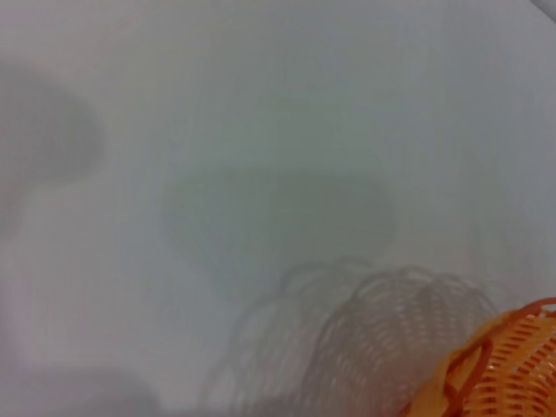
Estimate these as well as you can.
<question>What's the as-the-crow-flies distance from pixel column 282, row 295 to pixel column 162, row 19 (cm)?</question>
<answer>11.2 centimetres</answer>
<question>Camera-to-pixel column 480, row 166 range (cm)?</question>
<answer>32.2 centimetres</answer>
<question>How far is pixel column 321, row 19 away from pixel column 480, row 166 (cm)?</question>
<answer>13.9 centimetres</answer>
